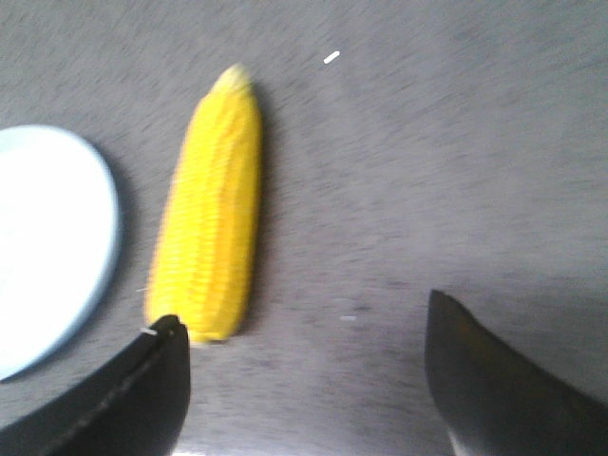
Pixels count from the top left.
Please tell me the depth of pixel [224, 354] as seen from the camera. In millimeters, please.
approx. 270mm
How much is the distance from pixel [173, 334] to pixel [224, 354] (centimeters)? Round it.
approx. 18cm
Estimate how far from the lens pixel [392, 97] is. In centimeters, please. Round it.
approx. 32cm
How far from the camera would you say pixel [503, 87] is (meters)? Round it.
approx. 0.30m
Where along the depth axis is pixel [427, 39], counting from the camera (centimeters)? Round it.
approx. 33cm
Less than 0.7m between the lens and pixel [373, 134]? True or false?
true
